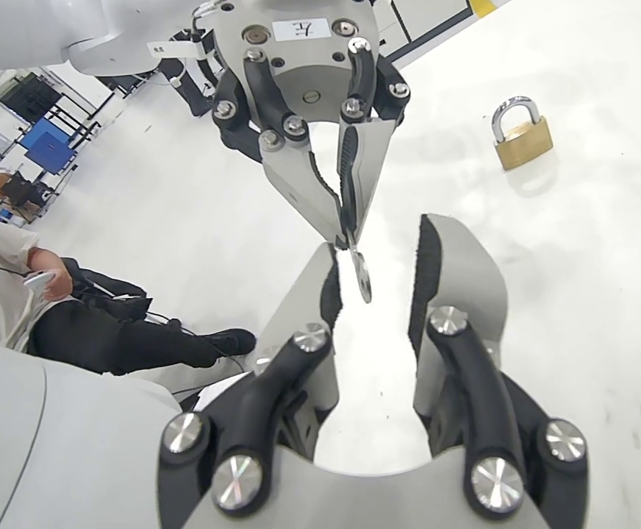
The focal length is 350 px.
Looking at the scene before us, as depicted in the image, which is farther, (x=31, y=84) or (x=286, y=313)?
(x=31, y=84)

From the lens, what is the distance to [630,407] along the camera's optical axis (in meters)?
0.17

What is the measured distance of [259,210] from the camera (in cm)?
199.8

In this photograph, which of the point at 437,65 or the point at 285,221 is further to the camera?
the point at 285,221

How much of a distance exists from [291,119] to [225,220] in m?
2.12

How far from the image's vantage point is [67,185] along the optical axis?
15.487 feet

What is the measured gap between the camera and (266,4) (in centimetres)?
15.1

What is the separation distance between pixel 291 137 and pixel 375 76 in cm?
4.4

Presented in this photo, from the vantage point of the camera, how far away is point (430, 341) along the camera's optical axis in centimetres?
8.4

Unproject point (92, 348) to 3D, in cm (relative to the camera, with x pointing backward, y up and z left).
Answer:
(-103.2, -23.6, 64.2)

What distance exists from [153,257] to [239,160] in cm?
89.3

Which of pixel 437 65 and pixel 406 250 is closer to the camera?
pixel 406 250

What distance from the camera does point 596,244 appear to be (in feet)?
0.72

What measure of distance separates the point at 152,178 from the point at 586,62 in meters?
3.62

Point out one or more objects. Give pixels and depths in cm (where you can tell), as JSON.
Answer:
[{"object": "key", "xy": [361, 274]}, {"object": "brass padlock", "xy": [523, 133], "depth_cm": 26.8}]

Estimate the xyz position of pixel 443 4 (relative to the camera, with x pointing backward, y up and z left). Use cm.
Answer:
(-158.8, 127.7, -60.1)

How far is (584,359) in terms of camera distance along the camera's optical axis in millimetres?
192

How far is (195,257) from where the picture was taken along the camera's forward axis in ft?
7.04
